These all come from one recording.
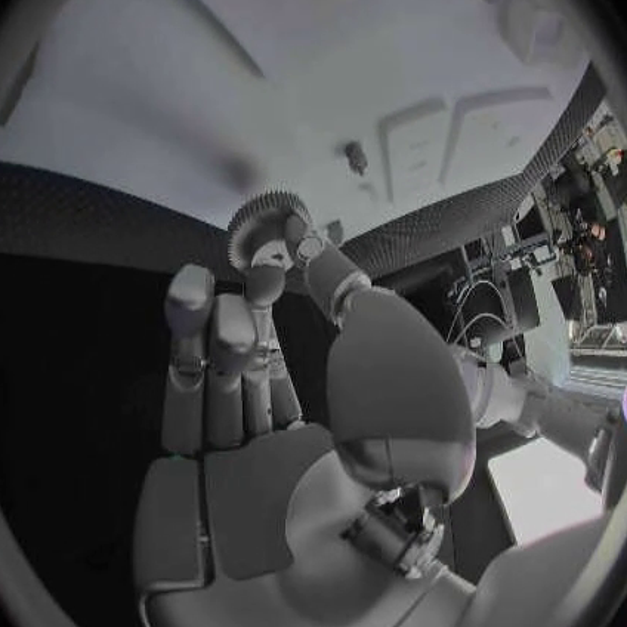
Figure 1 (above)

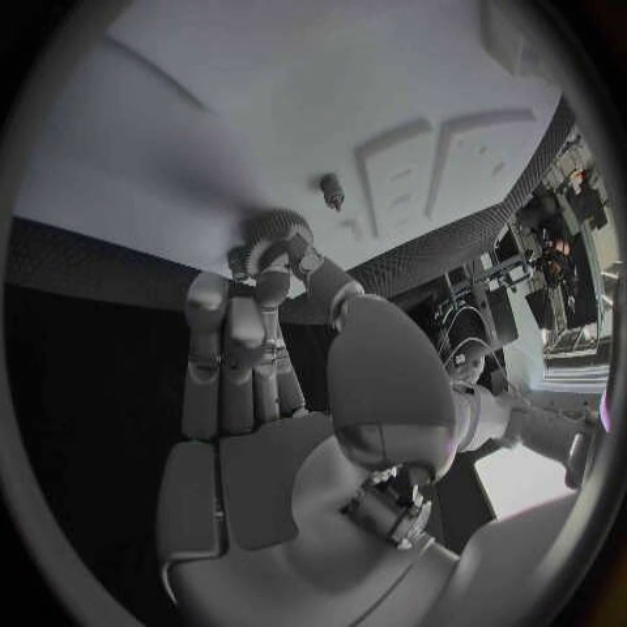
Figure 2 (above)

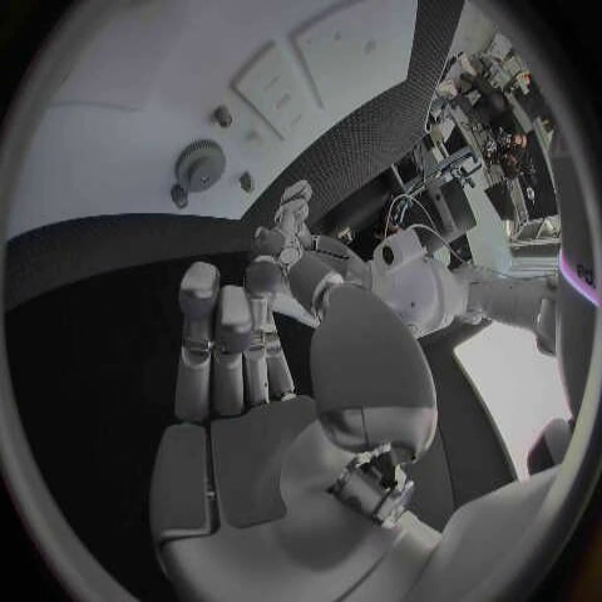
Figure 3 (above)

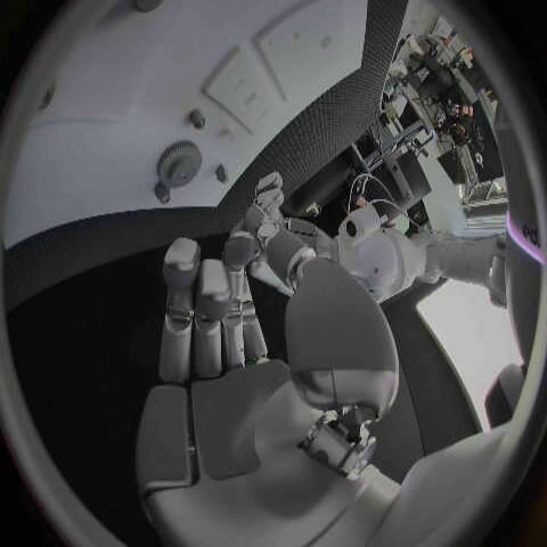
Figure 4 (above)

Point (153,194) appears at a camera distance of 17 cm.
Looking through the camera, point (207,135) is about 16 cm away.
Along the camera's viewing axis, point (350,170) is 111 cm out.
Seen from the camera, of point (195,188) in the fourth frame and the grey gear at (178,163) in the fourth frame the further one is point (195,188) in the fourth frame.
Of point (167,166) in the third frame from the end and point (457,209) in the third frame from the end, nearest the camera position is point (167,166) in the third frame from the end.
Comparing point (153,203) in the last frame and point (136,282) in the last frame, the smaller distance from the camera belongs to point (153,203) in the last frame.
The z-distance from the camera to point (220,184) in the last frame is 27 cm.
